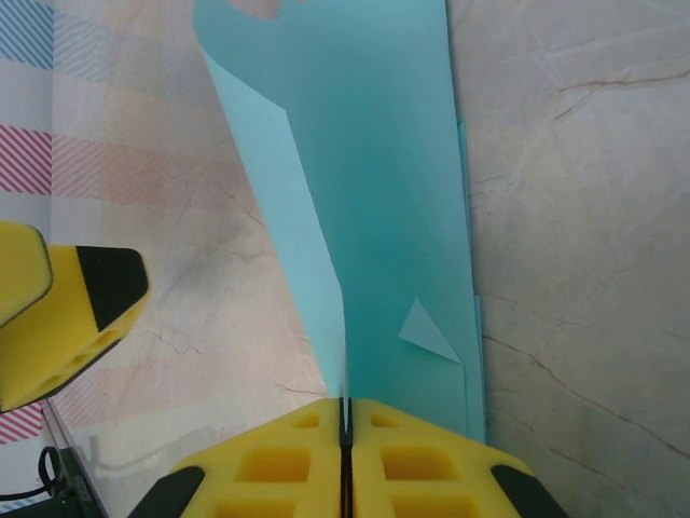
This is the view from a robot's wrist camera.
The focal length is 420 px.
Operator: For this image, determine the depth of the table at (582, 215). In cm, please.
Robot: 7.5 cm
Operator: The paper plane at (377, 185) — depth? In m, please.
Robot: 0.109 m
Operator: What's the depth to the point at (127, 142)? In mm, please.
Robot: 288 mm
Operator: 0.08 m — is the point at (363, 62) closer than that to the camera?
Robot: No
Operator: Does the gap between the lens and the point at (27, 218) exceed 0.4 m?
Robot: Yes
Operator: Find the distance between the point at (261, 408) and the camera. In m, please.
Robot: 0.156 m
